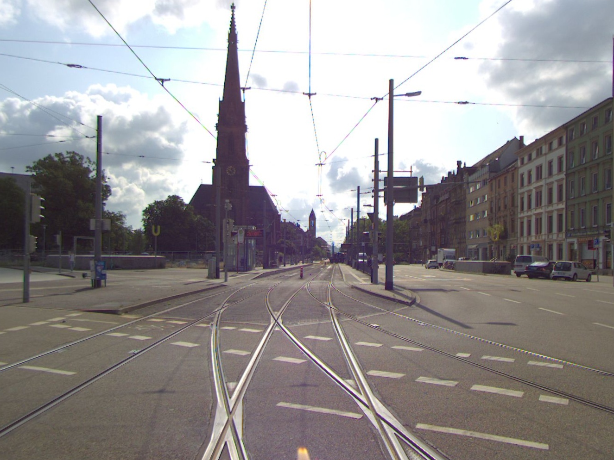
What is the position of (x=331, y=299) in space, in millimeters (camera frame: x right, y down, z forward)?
(858, 2387, 16260)

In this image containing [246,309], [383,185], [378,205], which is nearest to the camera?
[246,309]

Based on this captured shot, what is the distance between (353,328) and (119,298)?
9.22 m

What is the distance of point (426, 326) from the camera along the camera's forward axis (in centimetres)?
977

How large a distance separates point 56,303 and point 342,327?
29.2 ft

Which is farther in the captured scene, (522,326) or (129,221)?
(129,221)

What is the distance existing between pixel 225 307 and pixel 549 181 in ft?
186

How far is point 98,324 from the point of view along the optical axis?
9.62 meters

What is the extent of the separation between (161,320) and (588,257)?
52425mm

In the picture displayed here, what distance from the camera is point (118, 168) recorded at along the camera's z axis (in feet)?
72.3

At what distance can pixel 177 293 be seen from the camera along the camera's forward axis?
16.7 m

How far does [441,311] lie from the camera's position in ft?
41.2

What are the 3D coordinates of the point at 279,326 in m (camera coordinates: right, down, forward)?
(-0.59, 2.00, 9.70)

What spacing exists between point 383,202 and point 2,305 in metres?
20.2

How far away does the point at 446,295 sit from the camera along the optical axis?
1753 centimetres

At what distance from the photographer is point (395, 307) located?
13.4m

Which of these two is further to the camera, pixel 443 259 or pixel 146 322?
pixel 443 259

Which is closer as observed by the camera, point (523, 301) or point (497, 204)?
point (523, 301)

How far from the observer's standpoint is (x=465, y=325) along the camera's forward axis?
1013 centimetres

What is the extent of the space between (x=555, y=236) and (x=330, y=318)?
181 feet

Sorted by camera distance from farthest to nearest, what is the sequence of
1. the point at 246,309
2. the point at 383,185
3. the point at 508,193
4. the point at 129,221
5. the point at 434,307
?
the point at 508,193 > the point at 383,185 > the point at 129,221 > the point at 434,307 > the point at 246,309

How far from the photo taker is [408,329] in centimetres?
929

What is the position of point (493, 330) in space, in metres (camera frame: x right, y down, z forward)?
(3.88, 2.02, 9.37)
